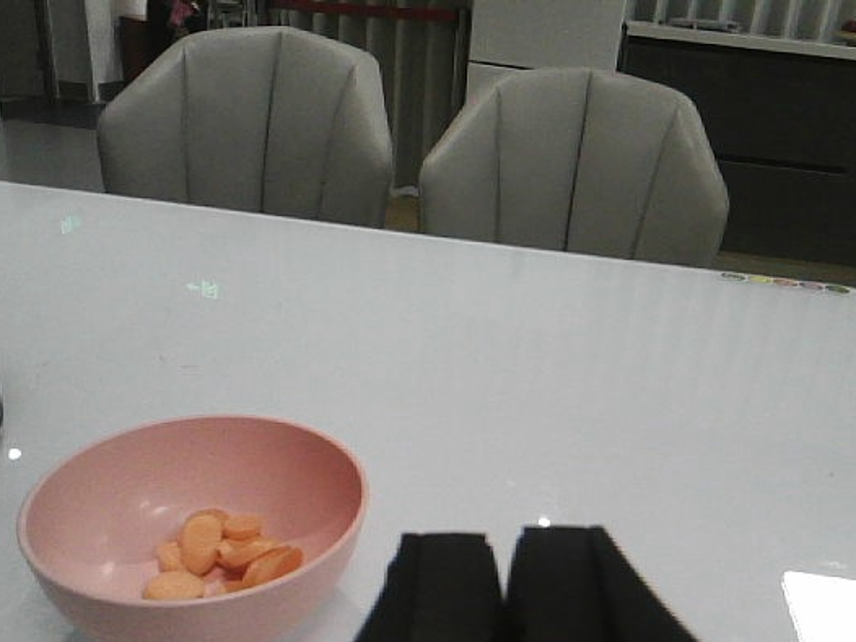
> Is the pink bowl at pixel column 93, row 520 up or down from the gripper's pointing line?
down
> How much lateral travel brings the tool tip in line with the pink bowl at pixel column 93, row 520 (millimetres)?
172 mm to the left
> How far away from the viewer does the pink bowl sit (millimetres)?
roughly 346 mm
